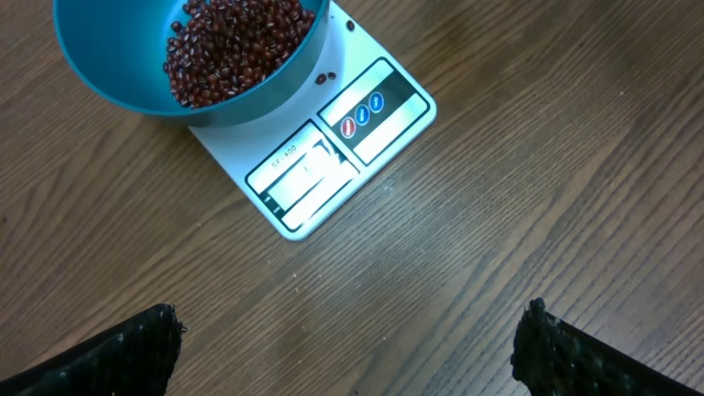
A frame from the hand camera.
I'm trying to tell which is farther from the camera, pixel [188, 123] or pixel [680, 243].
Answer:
The farther one is pixel [680, 243].
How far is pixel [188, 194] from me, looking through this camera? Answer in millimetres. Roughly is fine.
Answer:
Approximately 289 mm.
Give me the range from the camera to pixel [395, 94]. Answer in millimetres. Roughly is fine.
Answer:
Looks like 269 mm.
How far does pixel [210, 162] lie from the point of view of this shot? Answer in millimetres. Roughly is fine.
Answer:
Around 292 mm.
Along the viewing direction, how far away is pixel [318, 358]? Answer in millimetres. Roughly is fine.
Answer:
It's 258 mm away.
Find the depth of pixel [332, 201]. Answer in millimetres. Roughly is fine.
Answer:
It's about 262 mm away.
